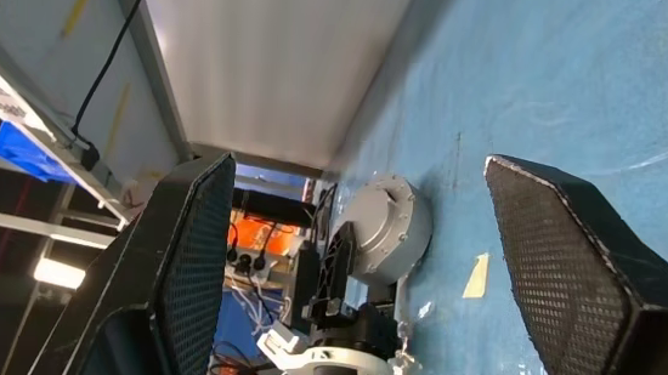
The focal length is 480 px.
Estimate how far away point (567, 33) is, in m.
0.26
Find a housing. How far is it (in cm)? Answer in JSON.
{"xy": [389, 225], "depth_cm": 39.2}
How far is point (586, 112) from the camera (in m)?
0.22
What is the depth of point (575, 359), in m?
0.07
